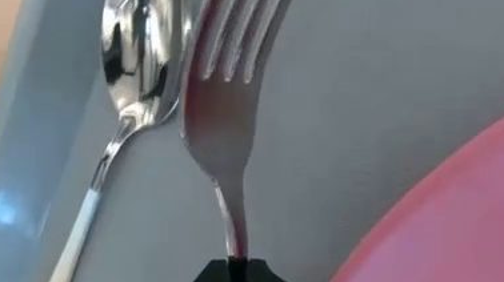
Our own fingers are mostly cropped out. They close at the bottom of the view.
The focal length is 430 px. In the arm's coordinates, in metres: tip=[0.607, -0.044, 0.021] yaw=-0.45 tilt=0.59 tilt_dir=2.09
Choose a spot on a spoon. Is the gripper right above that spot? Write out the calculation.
Spoon: at (122, 92)
Where the gripper would land: (268, 264)
Gap right in the image ~ -0.048 m
Gap up in the image ~ 0.055 m
Image right, in the arm's axes = (cos(yaw), sin(yaw)) = (cos(-0.45), sin(-0.45)) = (0.900, -0.435)
Image up, in the arm's axes = (-sin(yaw), cos(yaw)) = (0.435, 0.900)
Move = gap right * image right + gap up * image up = -0.048 * (0.900, -0.435) + 0.055 * (0.435, 0.900) = (-0.019, 0.070) m
Target = tip + move = (0.607, -0.044) + (-0.019, 0.070) = (0.588, 0.026) m
Distance to move = sqrt((-0.019)**2 + 0.070**2) = 0.073 m
Lined up (within 0.02 m)? 0.073 >= 0.02, so no
